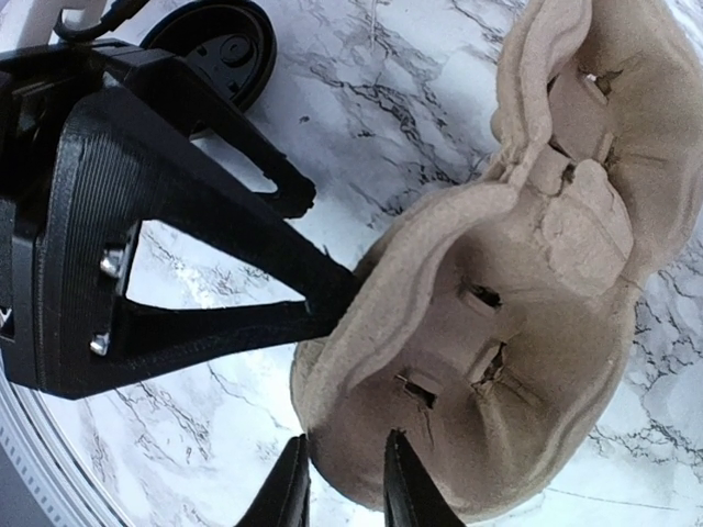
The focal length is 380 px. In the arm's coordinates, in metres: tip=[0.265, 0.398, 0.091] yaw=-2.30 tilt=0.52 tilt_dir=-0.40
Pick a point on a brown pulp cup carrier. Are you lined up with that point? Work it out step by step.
Brown pulp cup carrier: pixel (481, 340)
Going straight down, the gripper lands at: (349, 446)
Error right in the image ≈ 0.043 m
Error up in the image ≈ 0.022 m
Image right, in the arm's axes = (cos(yaw), sin(yaw)) = (cos(-2.30), sin(-2.30)) = (-0.666, -0.746)
Image up, in the arm's axes = (-sin(yaw), cos(yaw)) = (0.746, -0.666)
Move = error right * image right + error up * image up = 0.043 * (-0.666, -0.746) + 0.022 * (0.746, -0.666) = (-0.012, -0.047) m
Goal = tip + move = (0.265, 0.398) + (-0.012, -0.047) = (0.253, 0.351) m
Length of the move = sqrt((-0.012)^2 + (-0.047)^2) = 0.049 m
Lined up (within 0.02 m)? 0.049 >= 0.02, so no
